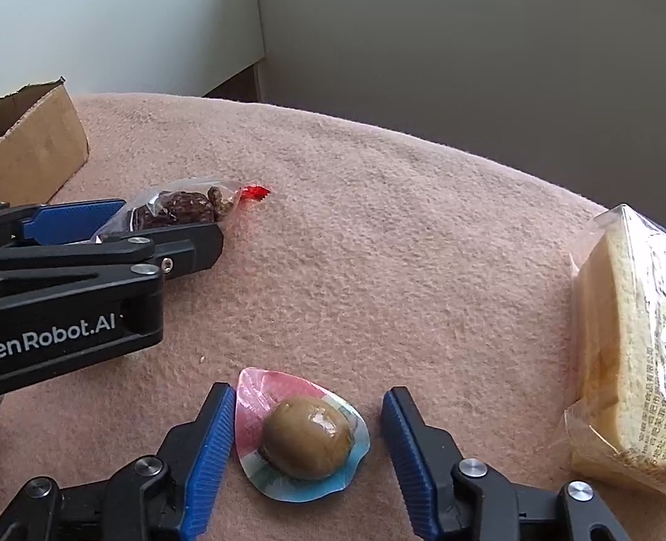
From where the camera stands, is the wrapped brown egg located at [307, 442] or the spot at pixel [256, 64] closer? The wrapped brown egg located at [307, 442]
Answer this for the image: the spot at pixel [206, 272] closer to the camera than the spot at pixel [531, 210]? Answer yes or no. Yes
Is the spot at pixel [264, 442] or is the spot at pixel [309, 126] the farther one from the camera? The spot at pixel [309, 126]
